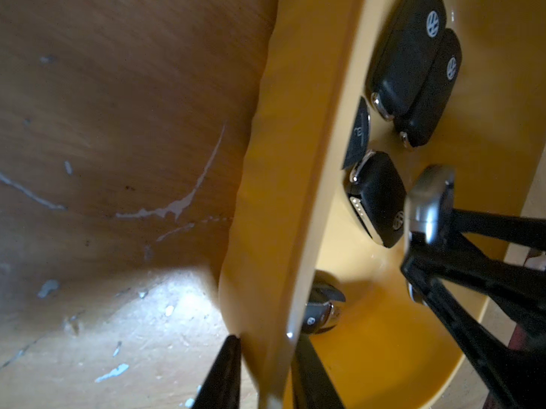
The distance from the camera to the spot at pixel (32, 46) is 71 millimeters.
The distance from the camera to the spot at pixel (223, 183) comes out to 116 millimeters.
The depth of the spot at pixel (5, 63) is 69 millimeters.
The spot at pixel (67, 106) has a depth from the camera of 78 millimeters.
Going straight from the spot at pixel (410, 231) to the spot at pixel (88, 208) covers 134 millimeters.
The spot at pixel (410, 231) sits 120 millimeters from the camera.
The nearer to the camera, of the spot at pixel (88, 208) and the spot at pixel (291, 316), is the spot at pixel (291, 316).
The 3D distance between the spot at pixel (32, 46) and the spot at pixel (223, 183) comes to 74 millimeters.
